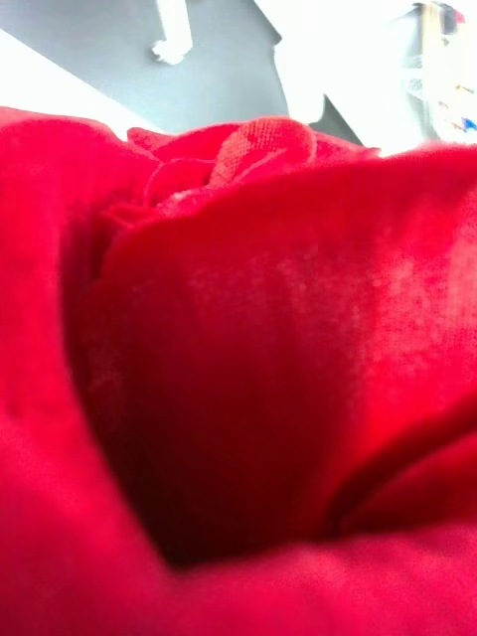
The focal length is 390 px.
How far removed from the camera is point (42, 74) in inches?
12.15
